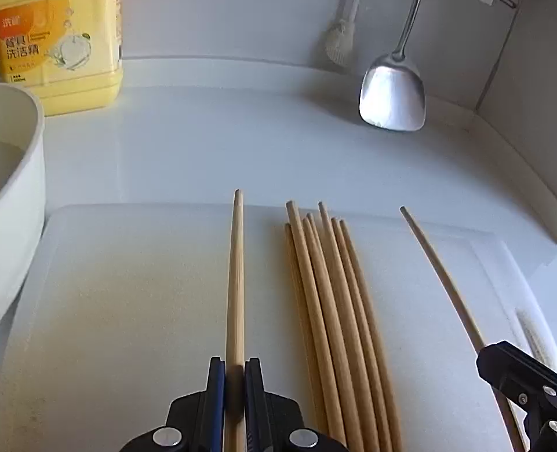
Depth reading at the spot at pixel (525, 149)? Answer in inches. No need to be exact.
approximately 17 inches
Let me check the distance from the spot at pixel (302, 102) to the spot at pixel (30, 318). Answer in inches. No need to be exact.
approximately 15 inches
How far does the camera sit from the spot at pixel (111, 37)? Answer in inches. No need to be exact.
approximately 12 inches
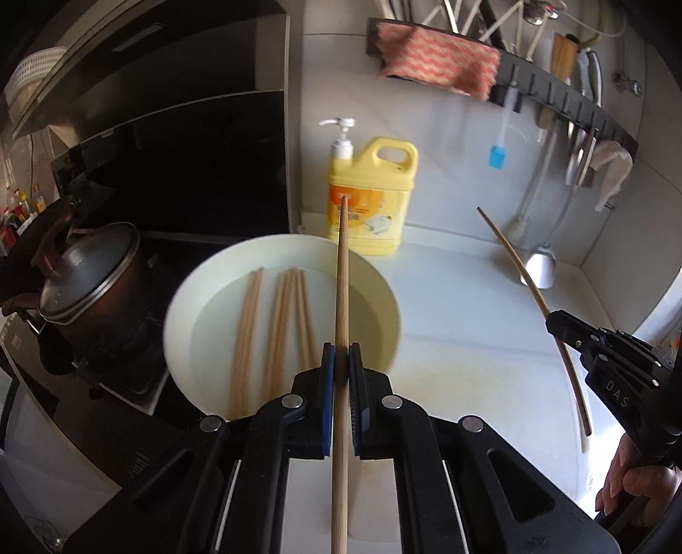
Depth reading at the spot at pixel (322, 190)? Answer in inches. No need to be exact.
approximately 19 inches
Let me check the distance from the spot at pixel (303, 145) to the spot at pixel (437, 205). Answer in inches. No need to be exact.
approximately 11 inches
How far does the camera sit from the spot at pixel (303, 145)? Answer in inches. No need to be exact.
approximately 17 inches
